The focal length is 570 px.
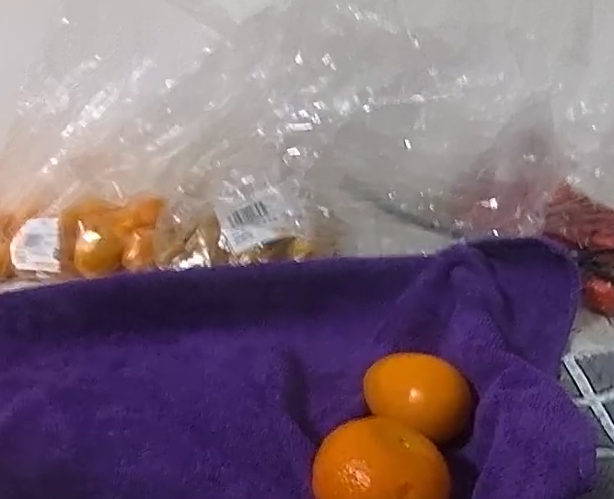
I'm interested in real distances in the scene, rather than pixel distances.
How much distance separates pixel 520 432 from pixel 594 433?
2.2cm

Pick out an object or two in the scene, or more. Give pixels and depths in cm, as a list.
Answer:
- purple towel (128,408): 22.6 cm

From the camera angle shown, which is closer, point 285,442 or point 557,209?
point 285,442

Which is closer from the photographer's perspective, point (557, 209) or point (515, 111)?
point (515, 111)

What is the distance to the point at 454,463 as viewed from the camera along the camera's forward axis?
0.572 feet

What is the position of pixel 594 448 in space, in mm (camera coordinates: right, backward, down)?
(74, -125, 48)

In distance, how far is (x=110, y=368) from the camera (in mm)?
255

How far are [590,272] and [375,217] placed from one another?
0.396 ft

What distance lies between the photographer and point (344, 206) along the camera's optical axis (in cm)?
30.8

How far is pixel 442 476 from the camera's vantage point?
0.15 m

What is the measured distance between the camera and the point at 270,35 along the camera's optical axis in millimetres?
359

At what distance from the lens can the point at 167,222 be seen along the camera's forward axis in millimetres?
346

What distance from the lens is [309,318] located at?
10.33 inches

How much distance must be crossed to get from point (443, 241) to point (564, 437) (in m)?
0.18

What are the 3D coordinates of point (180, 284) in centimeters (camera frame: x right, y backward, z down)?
(-6.1, -27.0, 1.5)

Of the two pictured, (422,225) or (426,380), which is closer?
(426,380)

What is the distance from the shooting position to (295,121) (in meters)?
0.31

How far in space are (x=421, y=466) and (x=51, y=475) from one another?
0.468 ft
